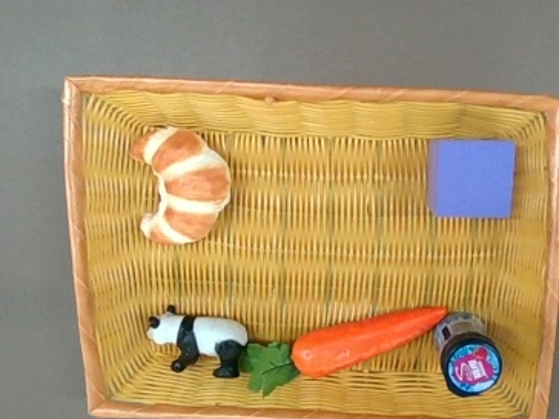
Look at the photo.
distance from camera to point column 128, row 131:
0.545 m.
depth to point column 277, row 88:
0.476 m.
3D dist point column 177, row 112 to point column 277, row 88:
0.096 m.
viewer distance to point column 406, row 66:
0.523 m.
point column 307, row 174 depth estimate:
0.538 m.
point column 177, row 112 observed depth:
0.523 m.
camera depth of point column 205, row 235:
0.530 m.
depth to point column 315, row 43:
0.533 m.
